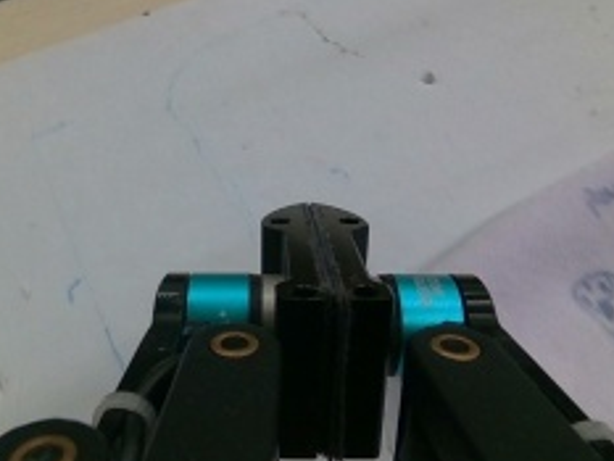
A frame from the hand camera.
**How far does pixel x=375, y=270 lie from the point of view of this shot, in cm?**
17.6 cm

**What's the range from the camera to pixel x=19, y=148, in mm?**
199 mm

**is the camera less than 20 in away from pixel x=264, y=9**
yes

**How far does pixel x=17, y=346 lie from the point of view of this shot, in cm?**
15.8 cm

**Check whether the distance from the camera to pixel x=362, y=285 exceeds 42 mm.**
yes

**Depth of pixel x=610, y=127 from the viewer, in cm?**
21.1 cm

